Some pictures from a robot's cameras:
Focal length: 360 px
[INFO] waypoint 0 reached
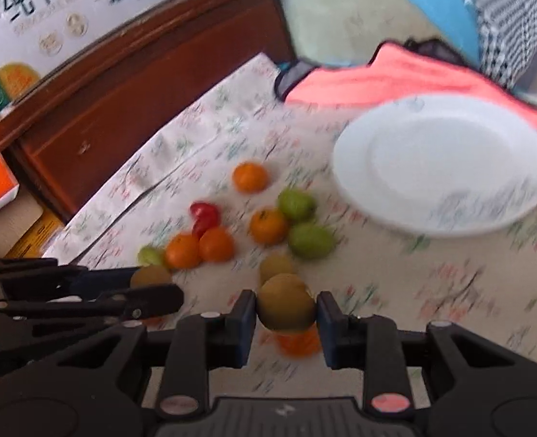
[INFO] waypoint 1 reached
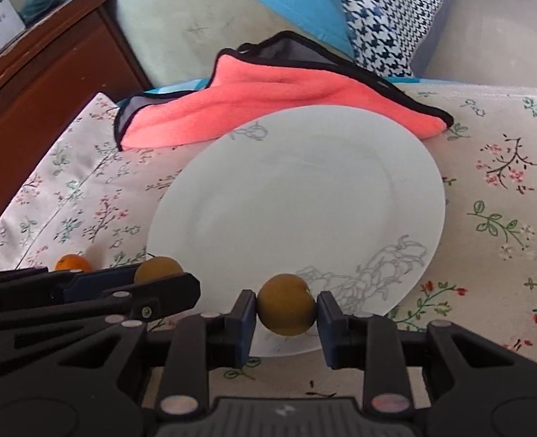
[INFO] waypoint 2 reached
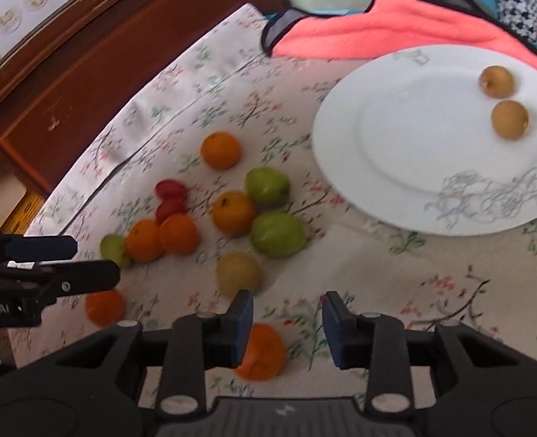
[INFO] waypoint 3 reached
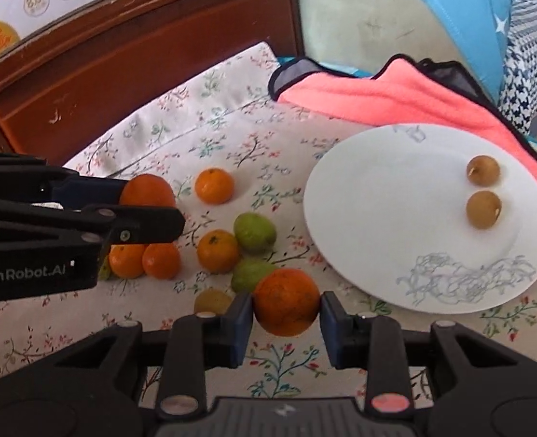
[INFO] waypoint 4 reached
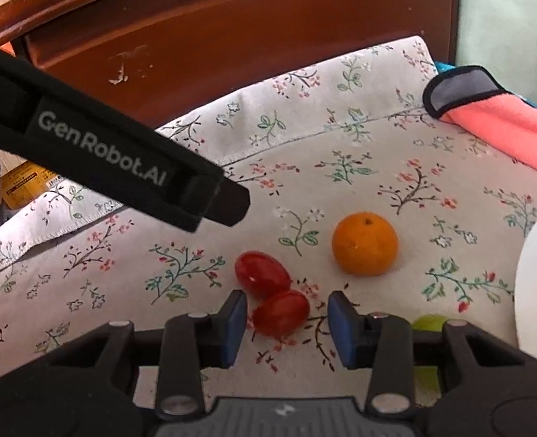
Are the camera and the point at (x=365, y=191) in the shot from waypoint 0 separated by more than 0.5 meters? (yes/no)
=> no
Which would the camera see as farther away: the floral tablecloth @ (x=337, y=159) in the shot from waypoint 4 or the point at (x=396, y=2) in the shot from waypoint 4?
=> the point at (x=396, y=2) in the shot from waypoint 4
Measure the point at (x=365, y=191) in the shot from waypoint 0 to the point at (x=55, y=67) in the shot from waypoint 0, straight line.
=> 0.373 meters
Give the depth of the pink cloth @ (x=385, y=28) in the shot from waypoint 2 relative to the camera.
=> 0.307 meters
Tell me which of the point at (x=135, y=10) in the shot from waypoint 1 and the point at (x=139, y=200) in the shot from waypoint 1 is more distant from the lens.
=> the point at (x=135, y=10) in the shot from waypoint 1
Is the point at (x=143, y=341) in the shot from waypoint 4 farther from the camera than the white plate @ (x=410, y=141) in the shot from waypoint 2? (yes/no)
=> no
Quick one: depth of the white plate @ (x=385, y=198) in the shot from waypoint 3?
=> 0.278 meters
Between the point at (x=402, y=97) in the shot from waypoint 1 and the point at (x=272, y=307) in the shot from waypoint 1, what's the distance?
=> 0.202 meters
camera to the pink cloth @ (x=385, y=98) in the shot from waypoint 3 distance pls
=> 0.349 meters
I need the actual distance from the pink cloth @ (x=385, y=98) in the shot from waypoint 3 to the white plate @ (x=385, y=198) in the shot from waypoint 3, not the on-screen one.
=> 0.135 meters
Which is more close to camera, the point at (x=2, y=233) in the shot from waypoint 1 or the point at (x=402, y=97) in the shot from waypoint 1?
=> the point at (x=402, y=97) in the shot from waypoint 1
